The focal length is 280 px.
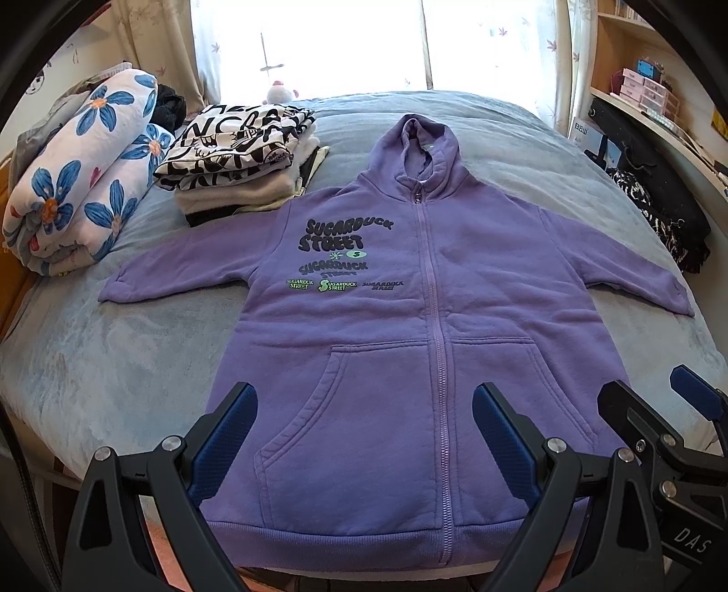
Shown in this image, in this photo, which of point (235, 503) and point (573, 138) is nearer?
point (235, 503)

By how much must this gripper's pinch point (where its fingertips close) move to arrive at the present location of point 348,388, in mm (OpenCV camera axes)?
(-13, 40, 129)

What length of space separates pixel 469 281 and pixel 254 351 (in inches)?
10.67

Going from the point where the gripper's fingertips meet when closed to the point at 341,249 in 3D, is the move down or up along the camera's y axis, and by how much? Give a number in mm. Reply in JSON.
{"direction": "up", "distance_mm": 120}

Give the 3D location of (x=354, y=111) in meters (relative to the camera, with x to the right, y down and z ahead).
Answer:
(-0.028, -0.668, 0.779)

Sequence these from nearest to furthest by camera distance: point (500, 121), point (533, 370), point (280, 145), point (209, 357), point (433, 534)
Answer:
point (433, 534) < point (533, 370) < point (209, 357) < point (280, 145) < point (500, 121)

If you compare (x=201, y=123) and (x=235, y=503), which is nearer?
(x=235, y=503)

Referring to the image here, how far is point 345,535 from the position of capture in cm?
16.5

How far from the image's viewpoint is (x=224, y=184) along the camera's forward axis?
0.437m

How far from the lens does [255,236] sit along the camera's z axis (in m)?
0.424

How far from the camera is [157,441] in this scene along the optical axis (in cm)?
22.9

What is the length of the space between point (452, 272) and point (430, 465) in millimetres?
238

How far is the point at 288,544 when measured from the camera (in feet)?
0.518

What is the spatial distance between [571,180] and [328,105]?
86.9cm

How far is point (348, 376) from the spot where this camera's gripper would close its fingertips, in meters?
0.140

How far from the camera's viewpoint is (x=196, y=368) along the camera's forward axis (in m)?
0.291

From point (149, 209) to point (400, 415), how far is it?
2.599 feet

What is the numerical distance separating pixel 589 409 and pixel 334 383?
27.6cm

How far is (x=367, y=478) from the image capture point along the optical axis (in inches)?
7.87

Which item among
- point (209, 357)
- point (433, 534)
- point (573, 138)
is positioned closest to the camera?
point (433, 534)

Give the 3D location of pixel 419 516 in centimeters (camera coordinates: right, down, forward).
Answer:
(4.4, 16.0, 17.1)

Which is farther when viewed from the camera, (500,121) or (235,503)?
(500,121)

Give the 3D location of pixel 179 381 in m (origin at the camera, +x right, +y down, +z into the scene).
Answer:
(-0.221, 0.086, 0.280)

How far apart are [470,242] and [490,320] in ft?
0.453

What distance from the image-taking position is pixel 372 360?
277mm

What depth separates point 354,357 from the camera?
280mm

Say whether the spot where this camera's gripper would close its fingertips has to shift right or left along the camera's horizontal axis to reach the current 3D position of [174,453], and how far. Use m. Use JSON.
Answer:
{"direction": "left", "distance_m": 0.055}
